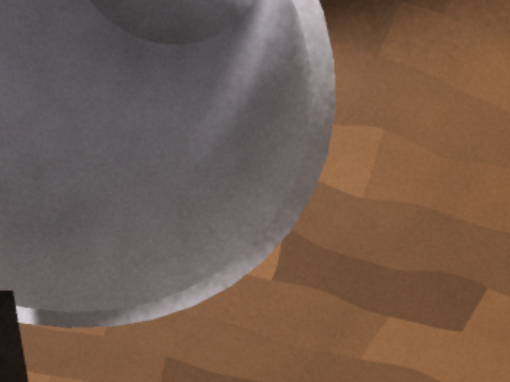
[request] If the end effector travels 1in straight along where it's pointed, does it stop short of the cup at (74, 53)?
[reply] yes
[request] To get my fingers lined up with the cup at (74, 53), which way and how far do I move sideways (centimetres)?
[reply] left 5.6cm
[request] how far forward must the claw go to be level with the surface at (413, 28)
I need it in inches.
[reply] ~3.9in
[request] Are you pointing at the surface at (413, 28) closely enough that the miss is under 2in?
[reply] yes
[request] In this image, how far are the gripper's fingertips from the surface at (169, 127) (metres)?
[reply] ~0.065m
